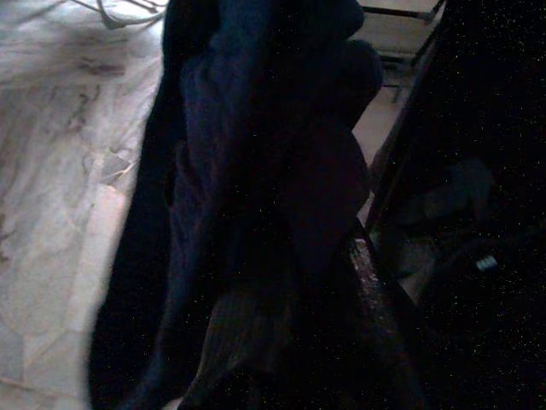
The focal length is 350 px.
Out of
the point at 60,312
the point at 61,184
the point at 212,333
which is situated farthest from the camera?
the point at 61,184

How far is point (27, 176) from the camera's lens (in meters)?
0.933

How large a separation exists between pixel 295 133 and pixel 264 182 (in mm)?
12

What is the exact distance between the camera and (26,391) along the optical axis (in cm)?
65.6

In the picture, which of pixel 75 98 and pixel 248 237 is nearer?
pixel 248 237

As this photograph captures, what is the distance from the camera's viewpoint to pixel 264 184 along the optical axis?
0.069m

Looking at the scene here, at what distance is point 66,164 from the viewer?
0.966 meters

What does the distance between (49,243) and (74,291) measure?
0.153m

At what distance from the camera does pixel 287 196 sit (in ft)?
0.226

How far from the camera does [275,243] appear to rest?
0.064 meters

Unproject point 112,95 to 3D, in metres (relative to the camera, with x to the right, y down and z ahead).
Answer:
(-0.538, -0.349, 1.143)

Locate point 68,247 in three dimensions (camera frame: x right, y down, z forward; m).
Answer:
(-0.496, 0.115, 0.828)

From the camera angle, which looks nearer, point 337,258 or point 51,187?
point 337,258

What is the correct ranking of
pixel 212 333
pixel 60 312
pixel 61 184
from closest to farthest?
1. pixel 212 333
2. pixel 60 312
3. pixel 61 184

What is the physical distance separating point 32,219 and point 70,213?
3.46 inches

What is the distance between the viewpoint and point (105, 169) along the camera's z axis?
966mm

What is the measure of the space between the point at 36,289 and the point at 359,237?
913mm

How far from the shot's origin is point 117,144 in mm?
1020

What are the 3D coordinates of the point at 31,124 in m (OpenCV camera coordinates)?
(-0.736, -0.230, 1.042)

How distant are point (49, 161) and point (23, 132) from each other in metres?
0.151

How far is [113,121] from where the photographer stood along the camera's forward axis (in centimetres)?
107.3

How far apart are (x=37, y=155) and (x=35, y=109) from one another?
201 millimetres

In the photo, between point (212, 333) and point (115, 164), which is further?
point (115, 164)
